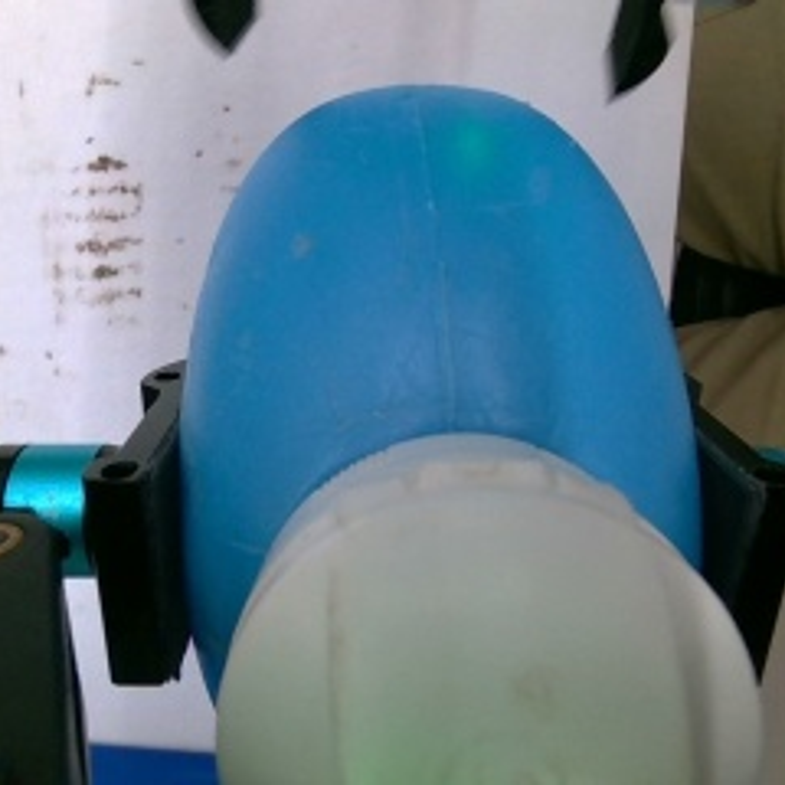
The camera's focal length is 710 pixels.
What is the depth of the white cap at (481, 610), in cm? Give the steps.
True span ≈ 4.1 cm
Opposite edges: (246, 610), (724, 610)
Span in pixels = 724 - 246 = 478 px
Distance from the camera = focal length × true span / span in pixels = 710 × 4.1 / 478 = 6.1 cm
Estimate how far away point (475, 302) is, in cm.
8.3
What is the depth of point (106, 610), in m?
0.086
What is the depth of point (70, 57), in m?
0.296
